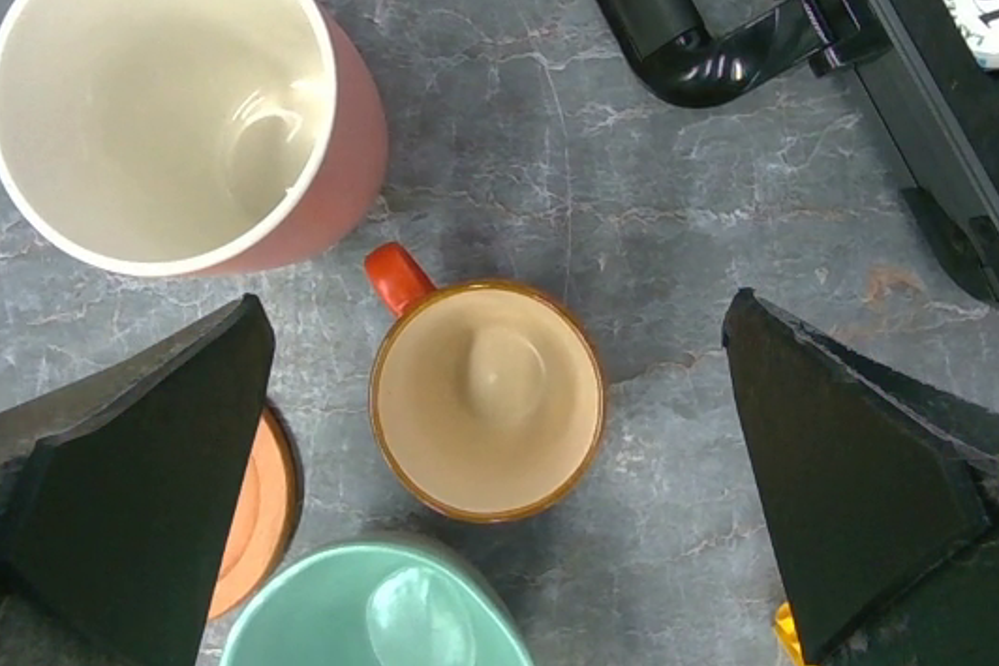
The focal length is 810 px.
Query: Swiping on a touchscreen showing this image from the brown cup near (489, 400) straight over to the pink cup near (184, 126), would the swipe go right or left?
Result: left
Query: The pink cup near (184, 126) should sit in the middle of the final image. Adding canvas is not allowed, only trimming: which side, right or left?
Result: right
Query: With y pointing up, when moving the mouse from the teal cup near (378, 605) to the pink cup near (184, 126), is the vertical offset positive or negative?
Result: positive
